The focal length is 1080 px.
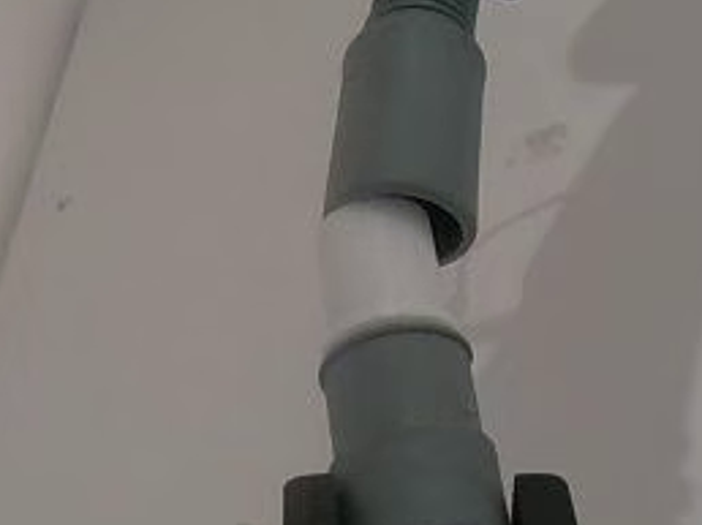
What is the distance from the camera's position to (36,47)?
2.226ft

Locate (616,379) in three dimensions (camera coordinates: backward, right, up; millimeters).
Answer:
(-316, 79, -35)

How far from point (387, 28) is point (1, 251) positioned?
41.5 cm

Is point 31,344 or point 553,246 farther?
point 31,344

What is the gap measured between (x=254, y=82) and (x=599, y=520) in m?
0.36

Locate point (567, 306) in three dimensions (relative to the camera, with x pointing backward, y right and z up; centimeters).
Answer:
(-35.0, 7.1, -1.5)

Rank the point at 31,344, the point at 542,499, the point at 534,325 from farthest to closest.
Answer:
the point at 31,344, the point at 534,325, the point at 542,499

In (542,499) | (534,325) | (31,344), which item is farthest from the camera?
(31,344)

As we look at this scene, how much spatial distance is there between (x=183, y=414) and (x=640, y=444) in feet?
0.55

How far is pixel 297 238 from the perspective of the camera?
0.45 m

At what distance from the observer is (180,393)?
394mm

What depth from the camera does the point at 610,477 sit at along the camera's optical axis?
287 millimetres

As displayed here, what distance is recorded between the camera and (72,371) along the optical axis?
0.43m

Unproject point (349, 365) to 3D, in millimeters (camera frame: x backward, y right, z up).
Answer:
(-169, 0, -17)

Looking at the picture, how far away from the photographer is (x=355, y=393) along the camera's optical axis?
0.17 meters

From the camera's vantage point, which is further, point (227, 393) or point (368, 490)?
point (227, 393)

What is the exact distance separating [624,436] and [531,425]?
0.03 metres

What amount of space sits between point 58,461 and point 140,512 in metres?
0.06

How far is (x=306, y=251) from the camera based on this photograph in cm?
43.9

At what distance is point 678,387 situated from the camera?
30.5 centimetres

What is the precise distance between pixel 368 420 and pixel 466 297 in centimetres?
21.5

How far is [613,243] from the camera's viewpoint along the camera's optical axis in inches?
14.37
